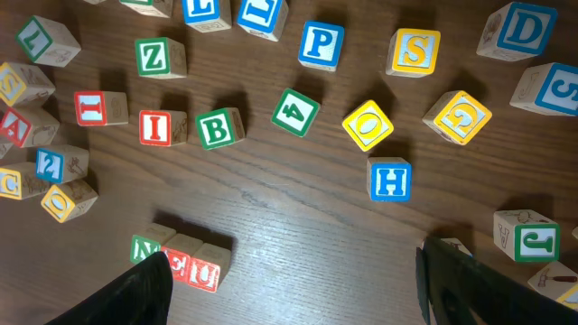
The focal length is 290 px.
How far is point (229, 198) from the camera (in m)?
0.287
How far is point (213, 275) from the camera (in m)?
0.271
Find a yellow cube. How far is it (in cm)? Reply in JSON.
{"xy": [458, 116], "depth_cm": 21.4}
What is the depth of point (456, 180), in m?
0.250
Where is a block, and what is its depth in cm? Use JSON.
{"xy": [518, 28], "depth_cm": 19.8}
